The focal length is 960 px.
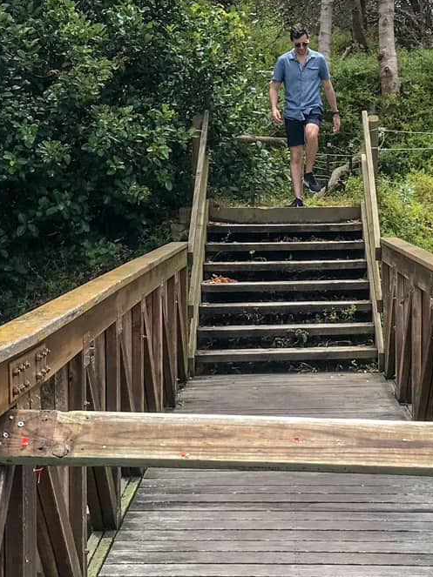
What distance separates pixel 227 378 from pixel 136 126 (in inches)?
129

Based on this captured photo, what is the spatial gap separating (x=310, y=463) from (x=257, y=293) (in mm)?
6172

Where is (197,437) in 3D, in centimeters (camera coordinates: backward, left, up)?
(-249, 5, -38)

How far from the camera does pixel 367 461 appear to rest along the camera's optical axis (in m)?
2.44

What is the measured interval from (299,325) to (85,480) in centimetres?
445

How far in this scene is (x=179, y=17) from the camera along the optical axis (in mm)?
10283

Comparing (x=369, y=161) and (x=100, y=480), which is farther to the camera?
(x=369, y=161)

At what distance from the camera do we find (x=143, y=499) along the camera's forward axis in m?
4.68

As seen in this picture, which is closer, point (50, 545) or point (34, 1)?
point (50, 545)

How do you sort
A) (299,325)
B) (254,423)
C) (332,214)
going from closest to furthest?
1. (254,423)
2. (299,325)
3. (332,214)

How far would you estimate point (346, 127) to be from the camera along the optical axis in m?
16.3

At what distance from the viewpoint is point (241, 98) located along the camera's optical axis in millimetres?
10966

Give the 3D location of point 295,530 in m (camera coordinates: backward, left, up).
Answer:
(-4.20, -0.35, -1.06)

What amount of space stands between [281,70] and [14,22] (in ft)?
9.11

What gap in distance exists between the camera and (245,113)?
11055 mm

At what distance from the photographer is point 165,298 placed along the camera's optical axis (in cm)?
631

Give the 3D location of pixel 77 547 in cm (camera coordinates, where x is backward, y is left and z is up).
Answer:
(-336, 48, -90)

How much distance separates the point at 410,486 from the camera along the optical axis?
15.8 feet

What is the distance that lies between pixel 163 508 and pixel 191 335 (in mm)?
3146

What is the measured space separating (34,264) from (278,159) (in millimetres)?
3704

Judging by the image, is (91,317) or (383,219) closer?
(91,317)

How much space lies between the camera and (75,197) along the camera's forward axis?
1004 cm

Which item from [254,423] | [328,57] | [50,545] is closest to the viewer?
[254,423]
